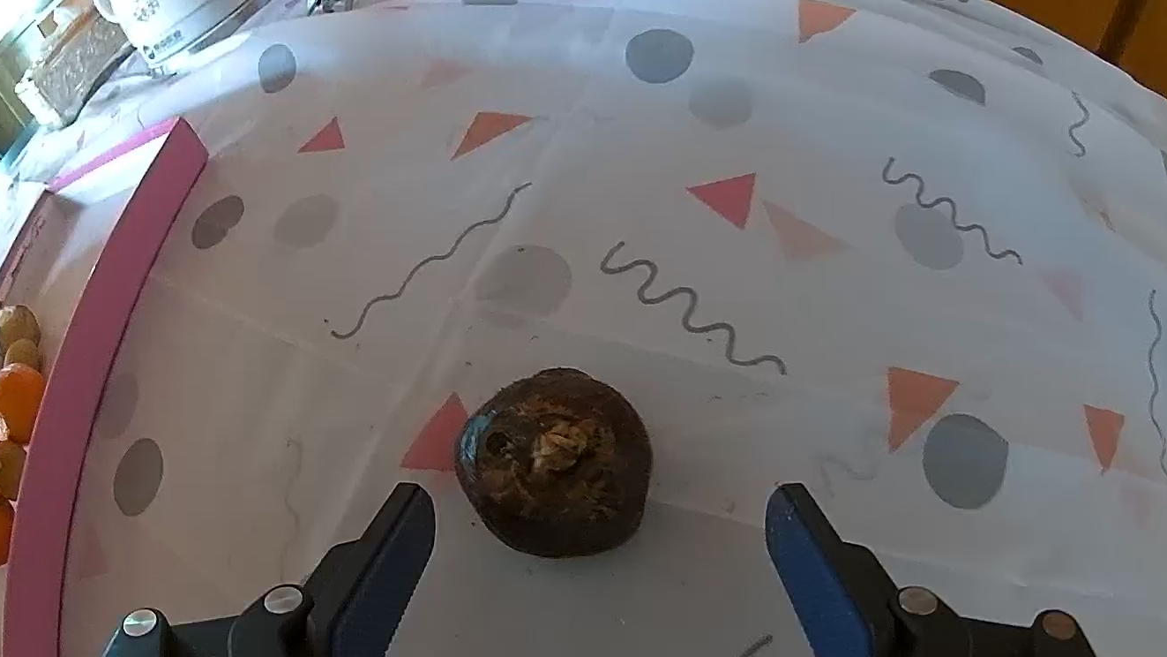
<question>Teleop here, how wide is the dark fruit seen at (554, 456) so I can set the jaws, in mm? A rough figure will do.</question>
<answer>44</answer>
